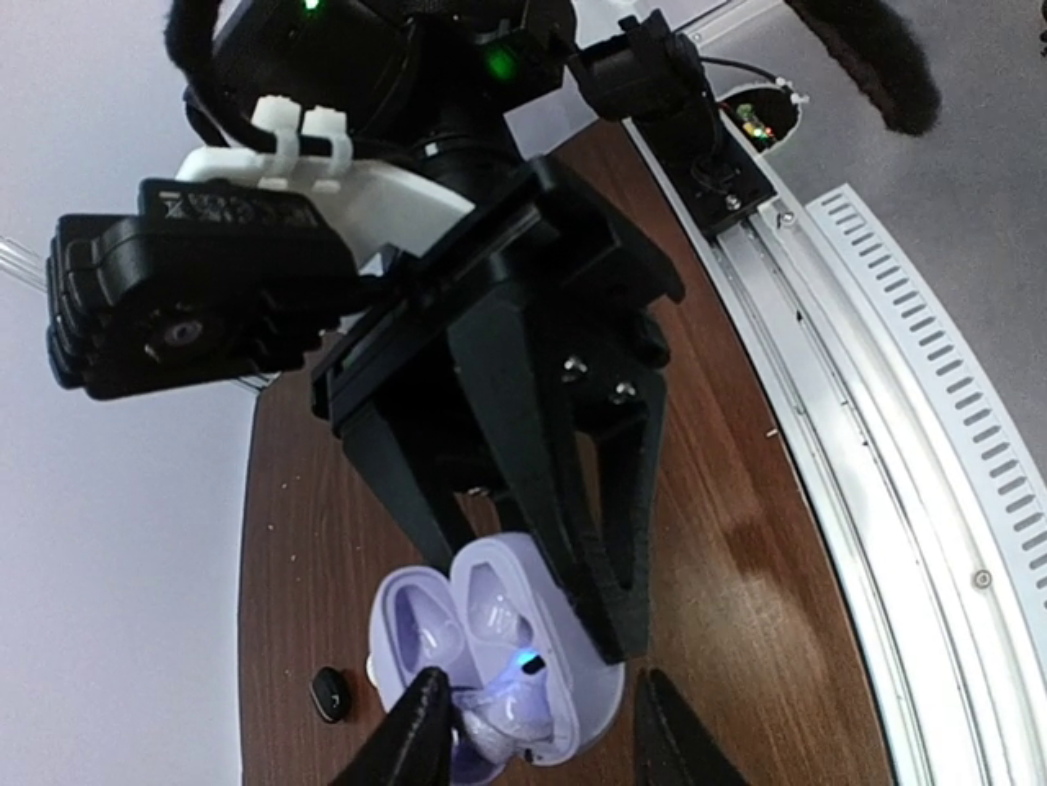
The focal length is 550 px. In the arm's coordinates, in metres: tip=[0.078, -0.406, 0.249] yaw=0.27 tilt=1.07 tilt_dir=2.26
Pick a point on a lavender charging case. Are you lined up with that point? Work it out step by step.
Lavender charging case: at (463, 623)
Where the gripper would land if lowered vertically: (543, 695)
Offset right in the image ≈ -0.018 m
Offset up in the image ≈ 0.015 m
Image right, in the arm's axes = (cos(yaw), sin(yaw)) = (cos(0.27), sin(0.27)) = (0.964, 0.267)
Image up, in the arm's axes = (-sin(yaw), cos(yaw)) = (-0.267, 0.964)
Move = offset right · image right + offset up · image up = -0.018 · (0.964, 0.267) + 0.015 · (-0.267, 0.964) = (-0.021, 0.010) m
Goal = tip + move = (0.078, -0.406) + (-0.021, 0.010) = (0.057, -0.396) m
Distance to move = √((-0.021)² + 0.010²) = 0.023 m
Lined up (within 0.02 m)? 0.023 ≥ 0.02, so no
